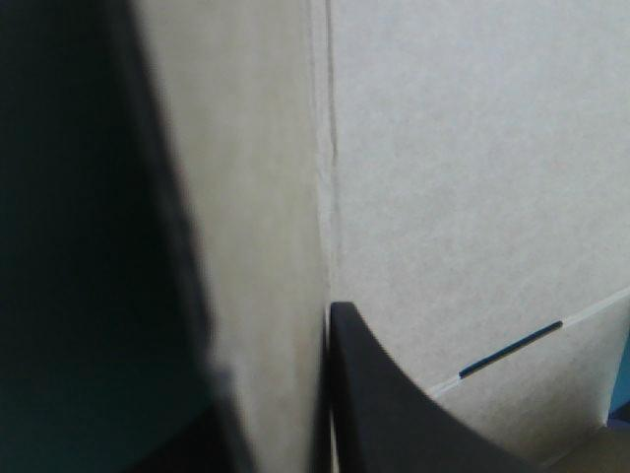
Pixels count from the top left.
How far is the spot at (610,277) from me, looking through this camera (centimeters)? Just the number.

22.4

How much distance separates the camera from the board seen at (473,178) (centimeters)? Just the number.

16.3

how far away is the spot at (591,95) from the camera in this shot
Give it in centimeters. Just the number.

17.3

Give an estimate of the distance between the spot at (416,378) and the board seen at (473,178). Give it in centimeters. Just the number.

8.0

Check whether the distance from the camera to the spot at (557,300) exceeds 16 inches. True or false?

False

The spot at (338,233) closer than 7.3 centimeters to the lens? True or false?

False

